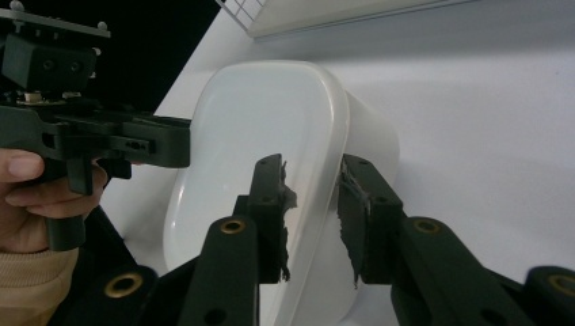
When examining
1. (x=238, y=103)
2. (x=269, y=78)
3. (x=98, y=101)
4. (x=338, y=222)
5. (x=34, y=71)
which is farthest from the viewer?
(x=98, y=101)

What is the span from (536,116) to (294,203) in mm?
133

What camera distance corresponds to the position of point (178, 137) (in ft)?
0.563

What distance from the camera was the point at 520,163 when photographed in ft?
0.452

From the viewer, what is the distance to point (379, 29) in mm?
238

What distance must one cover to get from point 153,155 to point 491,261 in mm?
182

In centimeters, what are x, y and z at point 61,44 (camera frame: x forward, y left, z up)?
(20.5, 15.8, 8.3)

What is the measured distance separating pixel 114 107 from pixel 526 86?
0.880 feet

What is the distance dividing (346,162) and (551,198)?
0.101 meters

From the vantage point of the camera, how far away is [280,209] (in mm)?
75

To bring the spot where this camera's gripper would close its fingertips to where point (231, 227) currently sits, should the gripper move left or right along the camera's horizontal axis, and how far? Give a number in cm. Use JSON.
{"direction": "left", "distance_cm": 2.2}

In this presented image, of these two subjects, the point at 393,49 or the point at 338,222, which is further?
the point at 393,49

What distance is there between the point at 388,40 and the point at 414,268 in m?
0.209

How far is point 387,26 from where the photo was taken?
0.233 metres

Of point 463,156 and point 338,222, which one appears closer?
point 338,222

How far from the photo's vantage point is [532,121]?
14.2cm

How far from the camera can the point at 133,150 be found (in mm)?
175

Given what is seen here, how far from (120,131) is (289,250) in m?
0.142

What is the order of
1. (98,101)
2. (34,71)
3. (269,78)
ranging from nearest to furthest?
(269,78) → (34,71) → (98,101)

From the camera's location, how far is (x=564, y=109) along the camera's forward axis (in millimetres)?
136

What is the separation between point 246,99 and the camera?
0.161 m

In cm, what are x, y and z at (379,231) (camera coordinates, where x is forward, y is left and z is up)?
(7.3, -2.3, -1.7)

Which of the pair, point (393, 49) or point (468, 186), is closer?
point (468, 186)

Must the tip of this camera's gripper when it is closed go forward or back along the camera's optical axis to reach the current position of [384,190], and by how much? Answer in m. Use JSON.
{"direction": "back", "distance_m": 0.035}

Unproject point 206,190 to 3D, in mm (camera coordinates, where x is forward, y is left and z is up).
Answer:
(172, 47, -16)

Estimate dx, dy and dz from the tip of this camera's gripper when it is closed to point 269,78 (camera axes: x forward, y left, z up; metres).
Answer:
(0.030, 0.017, 0.047)

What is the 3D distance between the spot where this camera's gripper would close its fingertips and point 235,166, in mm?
59
